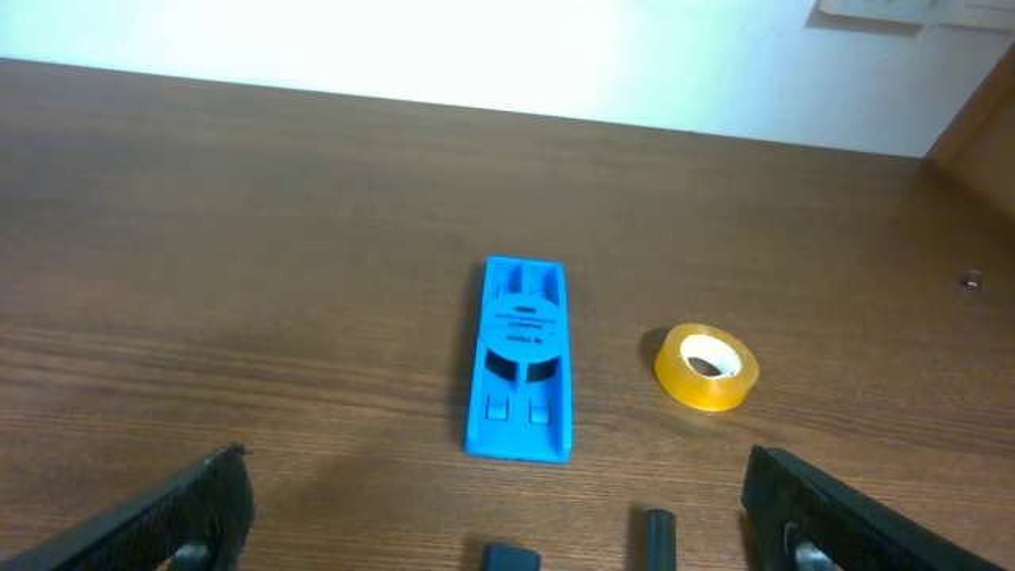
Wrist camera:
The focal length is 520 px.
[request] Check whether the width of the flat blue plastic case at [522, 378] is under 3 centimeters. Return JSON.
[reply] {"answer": false}
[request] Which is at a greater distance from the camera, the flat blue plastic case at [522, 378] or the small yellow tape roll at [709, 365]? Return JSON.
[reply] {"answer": "small yellow tape roll"}
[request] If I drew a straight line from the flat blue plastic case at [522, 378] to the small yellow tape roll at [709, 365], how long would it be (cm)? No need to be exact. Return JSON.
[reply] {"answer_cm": 13}
